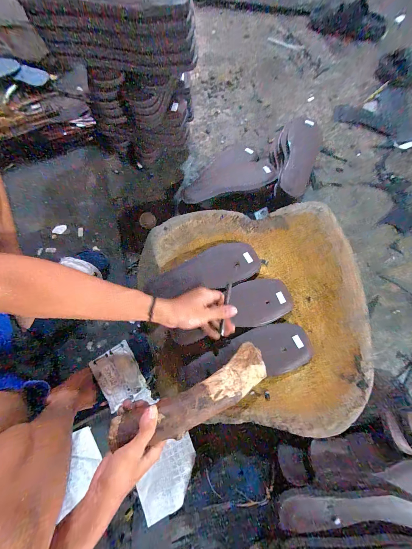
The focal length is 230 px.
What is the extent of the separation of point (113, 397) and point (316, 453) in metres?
0.39

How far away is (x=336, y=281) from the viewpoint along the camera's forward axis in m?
0.48

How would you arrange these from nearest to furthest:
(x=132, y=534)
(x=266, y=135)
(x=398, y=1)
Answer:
(x=132, y=534) → (x=266, y=135) → (x=398, y=1)

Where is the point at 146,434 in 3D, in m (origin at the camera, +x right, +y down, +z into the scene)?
(-0.081, 0.219, 0.313)

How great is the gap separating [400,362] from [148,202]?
72.9 cm

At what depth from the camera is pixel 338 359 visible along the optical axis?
43.9cm

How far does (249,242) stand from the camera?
20.19 inches

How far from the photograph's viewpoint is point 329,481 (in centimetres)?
38.3

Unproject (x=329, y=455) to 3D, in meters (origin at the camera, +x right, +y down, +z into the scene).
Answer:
(0.220, 0.323, 0.408)

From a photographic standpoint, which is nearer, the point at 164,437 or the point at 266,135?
the point at 164,437

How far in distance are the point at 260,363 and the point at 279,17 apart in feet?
4.14

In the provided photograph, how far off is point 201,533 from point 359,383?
0.40m

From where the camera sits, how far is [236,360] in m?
0.39

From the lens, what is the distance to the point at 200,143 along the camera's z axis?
0.68m

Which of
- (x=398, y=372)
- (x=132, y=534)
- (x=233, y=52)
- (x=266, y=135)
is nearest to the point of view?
(x=132, y=534)

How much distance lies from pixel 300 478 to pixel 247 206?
58.8cm

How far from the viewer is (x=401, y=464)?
385mm

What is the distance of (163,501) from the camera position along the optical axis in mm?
426

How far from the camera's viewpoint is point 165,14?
34.3cm

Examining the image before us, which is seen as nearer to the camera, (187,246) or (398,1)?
(187,246)

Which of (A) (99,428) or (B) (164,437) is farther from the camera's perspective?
(A) (99,428)

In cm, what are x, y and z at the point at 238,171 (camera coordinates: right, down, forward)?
(8.9, -28.5, 62.2)

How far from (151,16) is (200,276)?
0.43m
